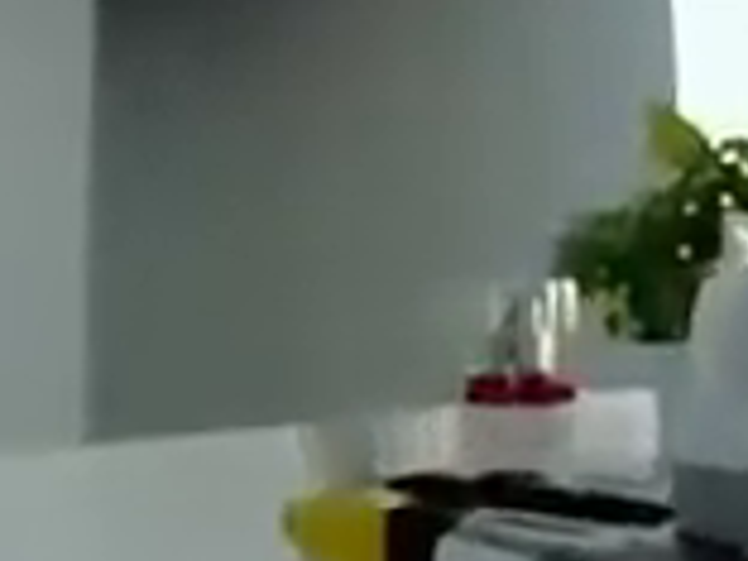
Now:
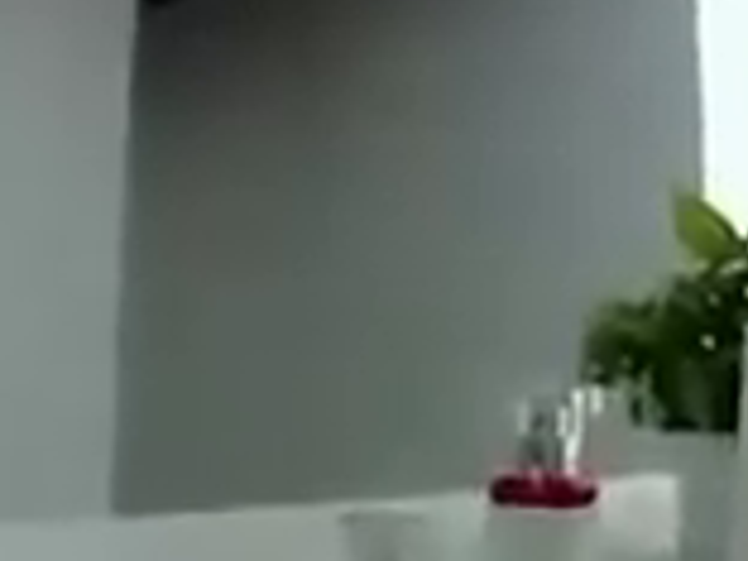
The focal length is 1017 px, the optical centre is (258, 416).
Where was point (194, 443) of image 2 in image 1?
[168, 366]
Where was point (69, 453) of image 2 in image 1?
[42, 382]
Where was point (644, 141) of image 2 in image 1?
[616, 58]
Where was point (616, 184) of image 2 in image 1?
[587, 101]
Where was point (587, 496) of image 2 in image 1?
[563, 394]
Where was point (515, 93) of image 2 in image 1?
[484, 16]
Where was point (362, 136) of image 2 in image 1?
[330, 62]
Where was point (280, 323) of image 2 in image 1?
[253, 252]
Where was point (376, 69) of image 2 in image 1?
out of view
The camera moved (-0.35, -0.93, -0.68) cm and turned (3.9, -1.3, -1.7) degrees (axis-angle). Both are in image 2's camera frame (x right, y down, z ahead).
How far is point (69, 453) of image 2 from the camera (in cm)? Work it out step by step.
In image 1: (42, 382)
Lens distortion: small
Corrected for the turn = (42, 382) rotated by (-3.9, 1.3, 1.7) degrees = (66, 445)
Shift in y = 445 − 453 = -8 px, too small to triangulate
Depth by eye ≈ 296.5 cm
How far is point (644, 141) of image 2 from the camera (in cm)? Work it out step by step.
In image 1: (616, 58)
Lens distortion: too large to triangulate
Depth by eye ≈ 244.6 cm
